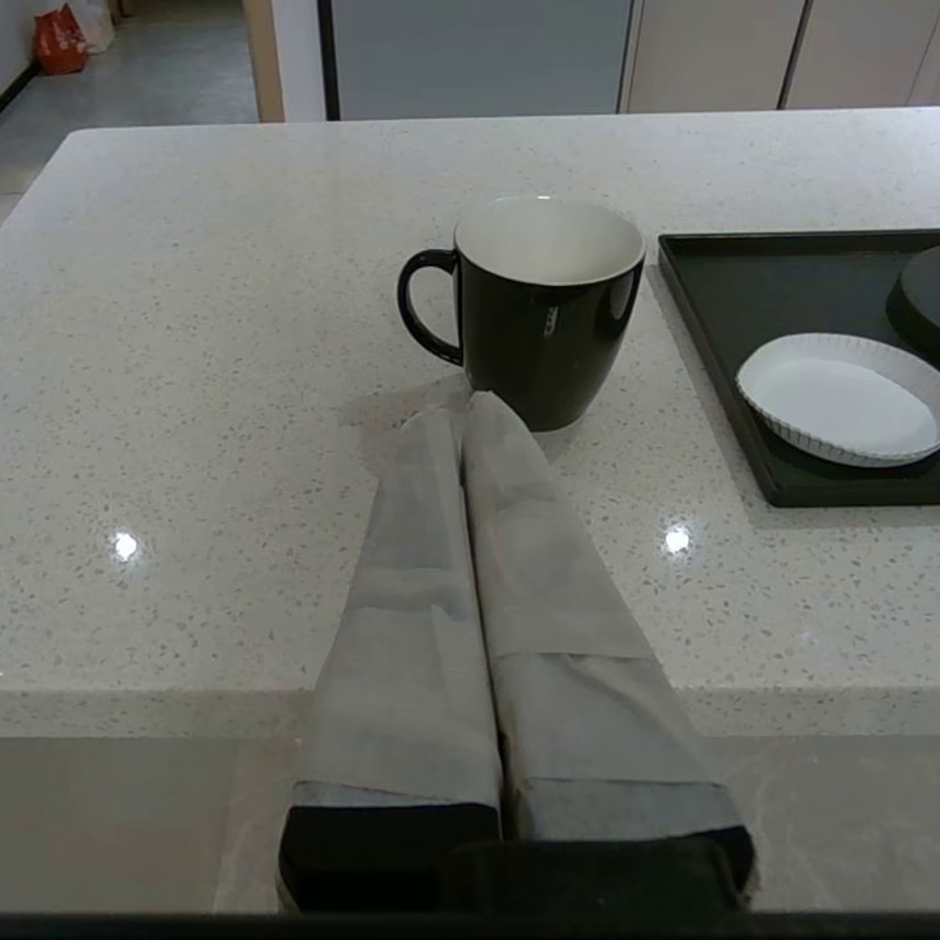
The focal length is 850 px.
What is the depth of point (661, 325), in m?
0.519
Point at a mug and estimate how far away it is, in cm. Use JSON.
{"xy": [545, 307], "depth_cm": 38.4}
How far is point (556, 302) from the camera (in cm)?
38.1
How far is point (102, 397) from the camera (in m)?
0.484
